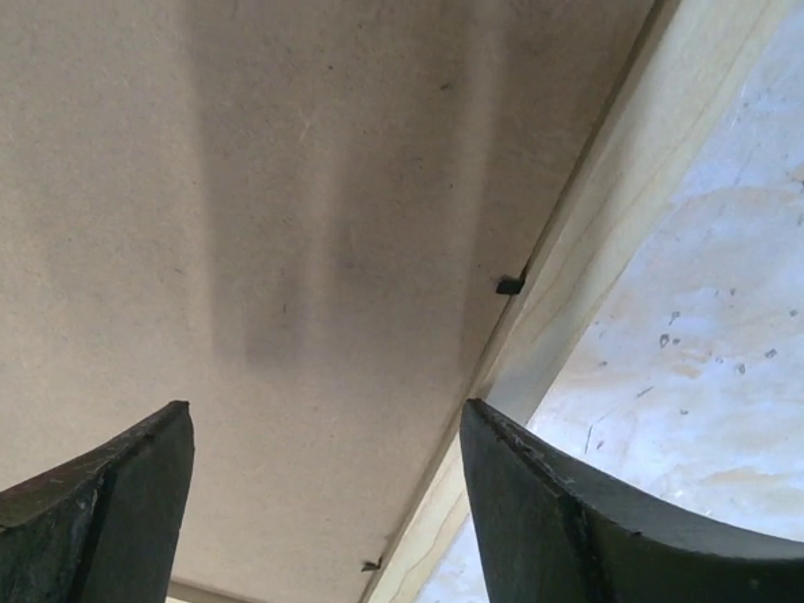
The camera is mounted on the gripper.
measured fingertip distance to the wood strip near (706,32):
4 in
